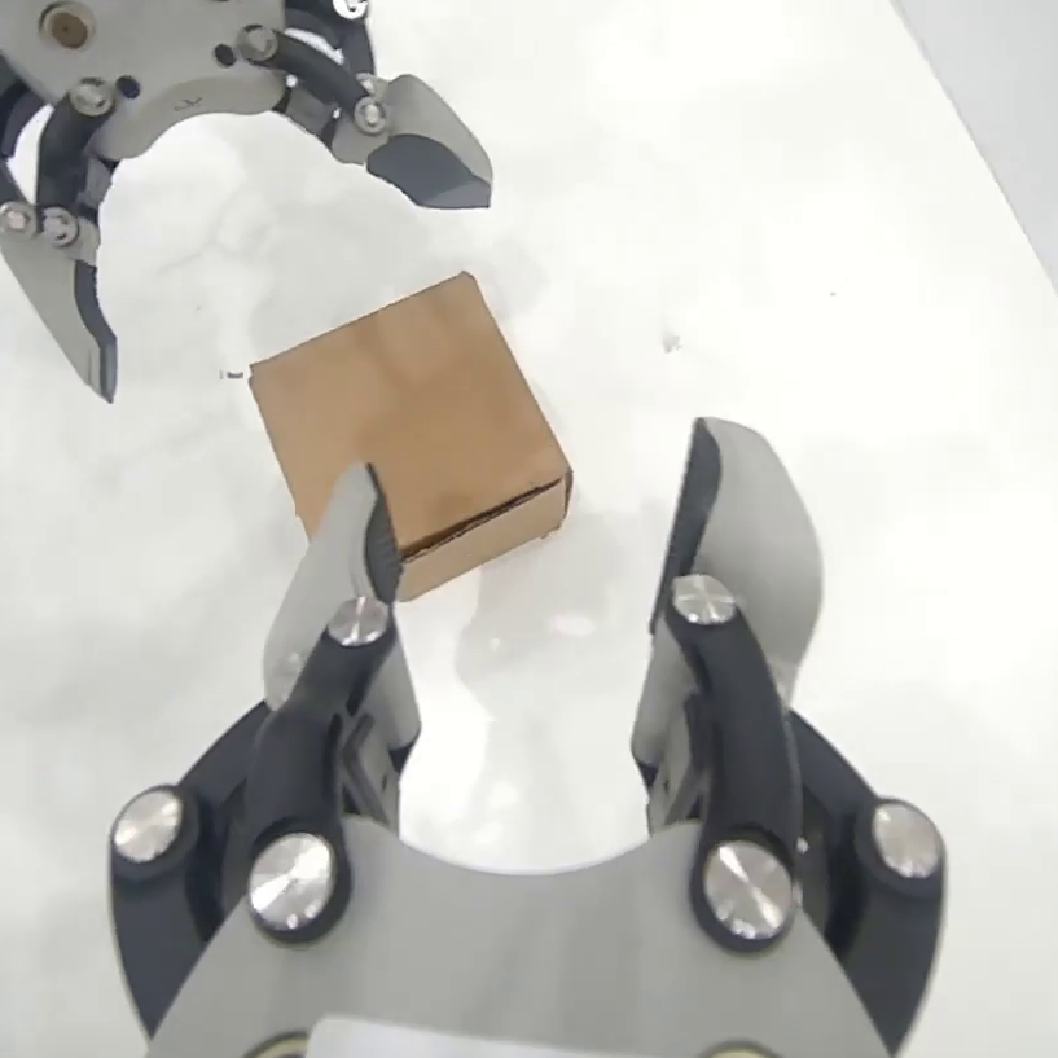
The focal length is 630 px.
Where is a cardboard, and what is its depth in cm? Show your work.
Position in the image: (420, 391)
Edges: (294, 500), (529, 388)
Size in the image = √((529 − 294)² + (500 − 388)²) = 260 px
Actual size ≈ 8.2 cm
Depth = focal length × actual size ÷ size in the image = 630 × 8.2 ÷ 260 = 19.9 cm
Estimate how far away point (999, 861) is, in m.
0.226
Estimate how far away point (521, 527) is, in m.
0.229
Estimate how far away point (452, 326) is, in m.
0.205
